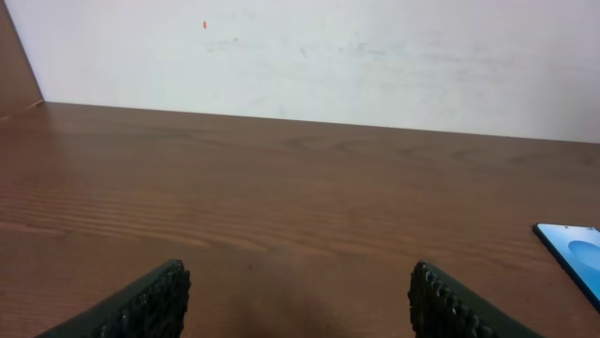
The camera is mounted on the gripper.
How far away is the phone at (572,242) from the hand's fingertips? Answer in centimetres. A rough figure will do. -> About 40 cm straight-line.
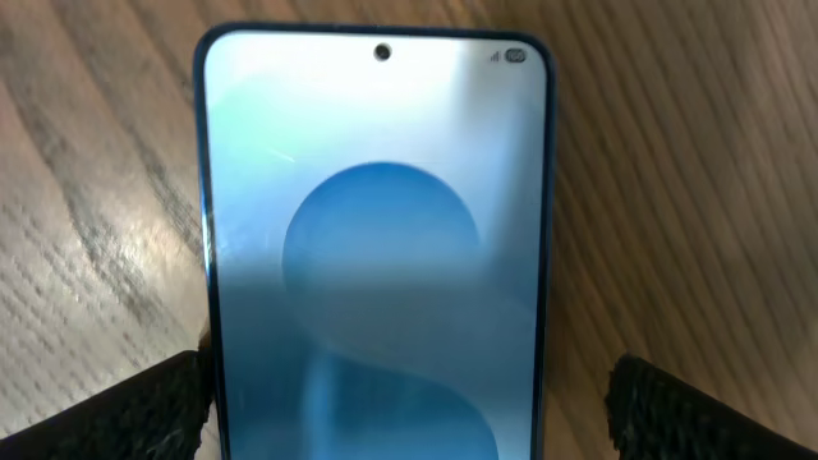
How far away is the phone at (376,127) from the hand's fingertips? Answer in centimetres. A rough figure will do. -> About 6 cm straight-line.
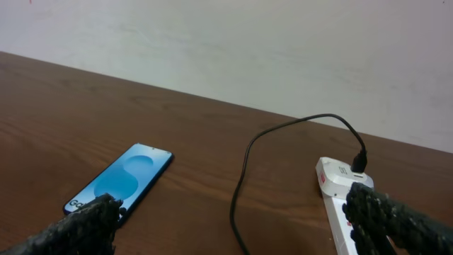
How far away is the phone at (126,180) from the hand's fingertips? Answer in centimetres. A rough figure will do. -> About 27 cm straight-line.
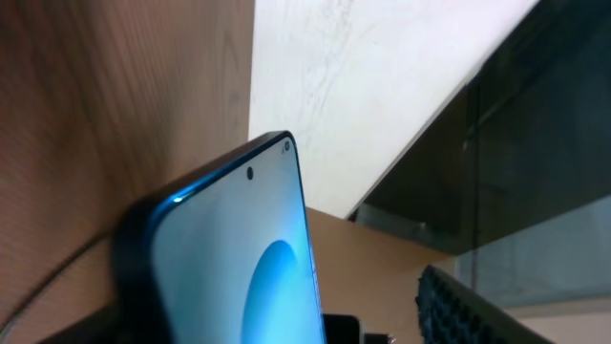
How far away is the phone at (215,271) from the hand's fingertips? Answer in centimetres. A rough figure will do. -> About 4 cm straight-line.
